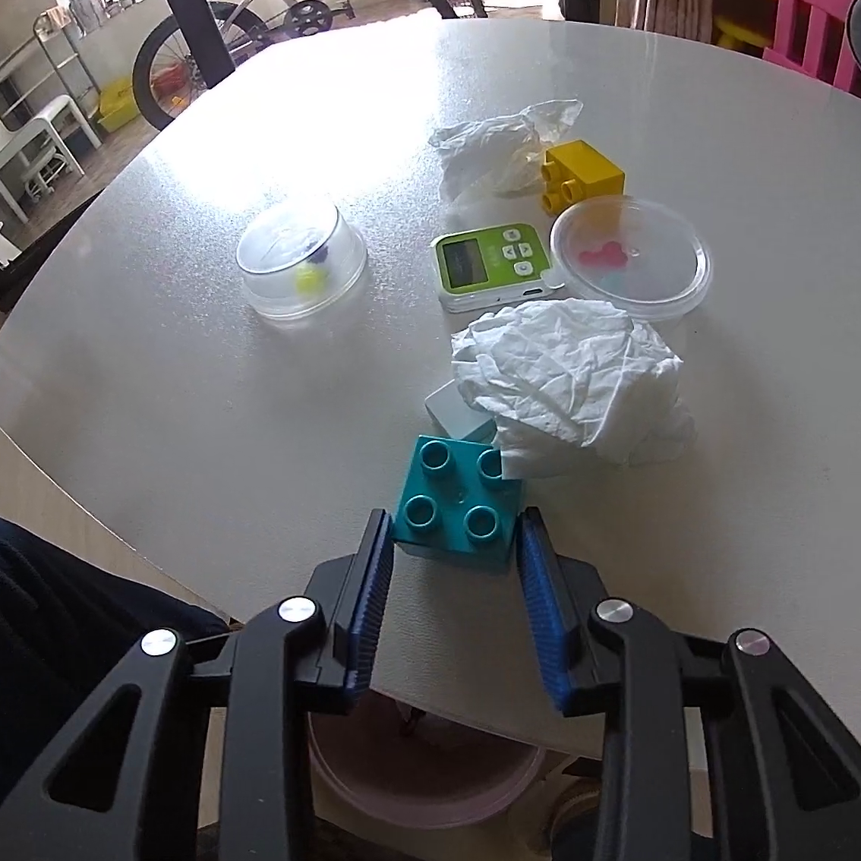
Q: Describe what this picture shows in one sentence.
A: A black gripper with blue pads has its jaws on either side of a teal toy brick on a table, with crumpled white tissue, a yellow toy brick, clear plastic containers and a small green-and-white device beyond it.
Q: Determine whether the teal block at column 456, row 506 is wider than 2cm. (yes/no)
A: Yes.
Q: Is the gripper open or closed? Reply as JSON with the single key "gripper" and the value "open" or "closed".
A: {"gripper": "open"}
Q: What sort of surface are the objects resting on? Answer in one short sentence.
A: They are resting on a smooth white table with a curved edge.
